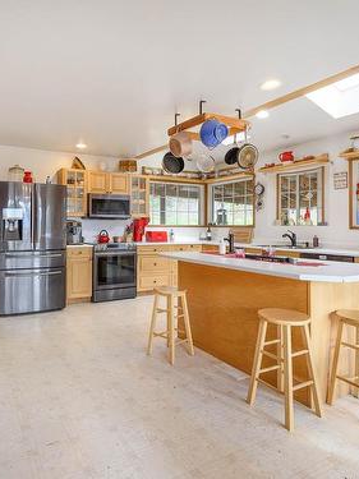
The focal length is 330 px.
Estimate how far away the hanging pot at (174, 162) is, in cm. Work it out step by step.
Opposite edges: (161, 162), (184, 162)
Actual size ~ 23.2 cm
Size in the image = 184 - 161 = 23 px
Distance from the camera = focal length * actual size / size in the image = 330 * 23.2 / 23 = 332.9 cm
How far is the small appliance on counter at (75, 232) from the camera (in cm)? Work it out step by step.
Opposite edges: (75, 219), (75, 244)
Actual size ~ 40.5 cm
Size in the image = 244 - 219 = 25 px
Distance from the camera = focal length * actual size / size in the image = 330 * 40.5 / 25 = 534.6 cm
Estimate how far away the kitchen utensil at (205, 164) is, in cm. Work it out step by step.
Opposite edges: (195, 163), (215, 163)
Actual size ~ 19.6 cm
Size in the image = 215 - 195 = 20 px
Distance from the camera = focal length * actual size / size in the image = 330 * 19.6 / 20 = 323.4 cm
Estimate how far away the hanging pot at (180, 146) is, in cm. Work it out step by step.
Opposite edges: (181, 131), (181, 157)
Actual size ~ 24.1 cm
Size in the image = 157 - 131 = 26 px
Distance from the camera = focal length * actual size / size in the image = 330 * 24.1 / 26 = 305.9 cm
